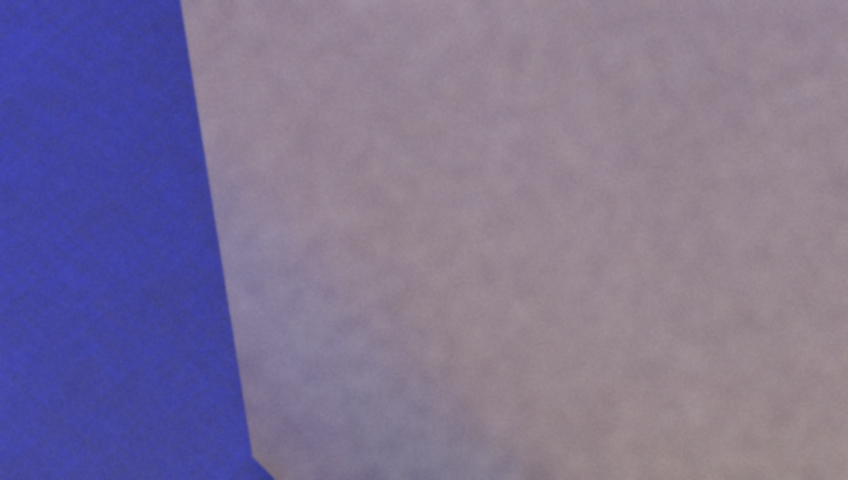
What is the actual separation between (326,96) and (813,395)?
8.9cm

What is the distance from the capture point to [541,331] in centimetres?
28.6

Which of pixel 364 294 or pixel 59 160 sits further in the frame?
pixel 59 160

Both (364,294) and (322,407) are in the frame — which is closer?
(364,294)

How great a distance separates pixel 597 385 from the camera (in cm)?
28.2

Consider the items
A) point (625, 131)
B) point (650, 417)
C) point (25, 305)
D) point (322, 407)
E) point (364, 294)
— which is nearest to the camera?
point (625, 131)

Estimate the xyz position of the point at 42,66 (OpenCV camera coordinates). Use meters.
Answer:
(-0.088, -0.040, 0.488)

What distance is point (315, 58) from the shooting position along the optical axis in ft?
0.957

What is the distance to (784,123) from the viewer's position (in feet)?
0.699

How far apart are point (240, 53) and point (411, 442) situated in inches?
3.00

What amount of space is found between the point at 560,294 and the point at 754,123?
0.205 ft

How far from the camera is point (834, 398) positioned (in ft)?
0.775

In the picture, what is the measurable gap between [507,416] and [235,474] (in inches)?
4.84

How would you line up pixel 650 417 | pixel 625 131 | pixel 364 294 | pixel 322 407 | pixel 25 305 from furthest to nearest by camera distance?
pixel 25 305
pixel 322 407
pixel 364 294
pixel 650 417
pixel 625 131

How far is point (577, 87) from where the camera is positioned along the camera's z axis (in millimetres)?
241

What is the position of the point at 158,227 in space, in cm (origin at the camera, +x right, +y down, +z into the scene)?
(-5.8, -0.3, 45.9)

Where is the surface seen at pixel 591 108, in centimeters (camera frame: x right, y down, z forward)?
(1.9, -1.5, 24.1)

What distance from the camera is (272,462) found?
41.6 cm

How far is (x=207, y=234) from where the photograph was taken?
458 mm

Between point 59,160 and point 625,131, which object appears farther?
point 59,160

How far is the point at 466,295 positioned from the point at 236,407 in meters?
0.143

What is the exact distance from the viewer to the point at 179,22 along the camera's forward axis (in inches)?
19.50

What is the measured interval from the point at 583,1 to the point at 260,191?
0.385ft
